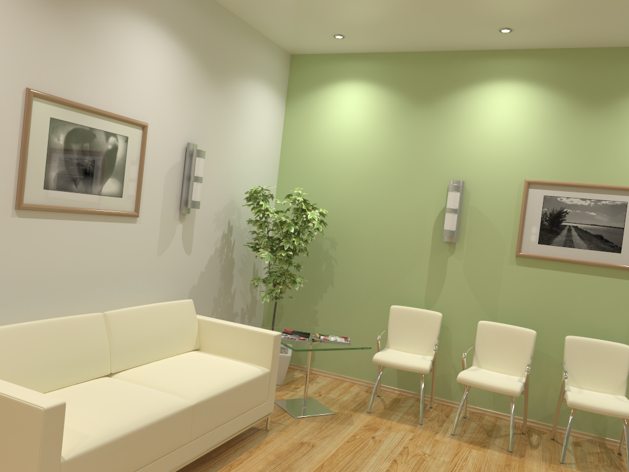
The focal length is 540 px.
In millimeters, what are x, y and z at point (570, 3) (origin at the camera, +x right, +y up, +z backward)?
(1835, 1663, -3906)

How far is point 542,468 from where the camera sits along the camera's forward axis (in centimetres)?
397

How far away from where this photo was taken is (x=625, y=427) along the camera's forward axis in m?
4.04

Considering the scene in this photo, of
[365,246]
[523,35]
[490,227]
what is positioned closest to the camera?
[523,35]

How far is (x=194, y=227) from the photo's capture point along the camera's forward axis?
15.4 ft

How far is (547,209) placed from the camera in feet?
15.8

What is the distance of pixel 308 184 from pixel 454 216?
1600 mm

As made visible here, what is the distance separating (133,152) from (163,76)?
655mm

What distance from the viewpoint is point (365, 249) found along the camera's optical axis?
5.51 metres

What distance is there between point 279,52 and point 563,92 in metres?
2.77

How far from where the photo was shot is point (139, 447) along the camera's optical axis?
9.01 ft

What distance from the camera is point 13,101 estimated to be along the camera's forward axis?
3046 millimetres

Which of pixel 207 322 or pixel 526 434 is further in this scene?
pixel 526 434

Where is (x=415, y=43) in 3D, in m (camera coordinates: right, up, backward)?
(0.95, 1.80, -5.11)

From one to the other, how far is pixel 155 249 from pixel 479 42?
335 centimetres

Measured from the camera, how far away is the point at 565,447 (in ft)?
13.5

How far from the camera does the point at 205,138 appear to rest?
4.69 meters

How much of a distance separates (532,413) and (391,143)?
282 cm

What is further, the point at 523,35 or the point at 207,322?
the point at 523,35

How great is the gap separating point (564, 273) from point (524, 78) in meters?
1.78

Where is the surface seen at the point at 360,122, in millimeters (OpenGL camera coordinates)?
(467, 1156, -5557)

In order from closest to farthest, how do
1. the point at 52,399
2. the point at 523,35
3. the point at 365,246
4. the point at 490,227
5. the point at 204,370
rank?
1. the point at 52,399
2. the point at 204,370
3. the point at 523,35
4. the point at 490,227
5. the point at 365,246

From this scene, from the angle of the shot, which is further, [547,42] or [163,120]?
[547,42]
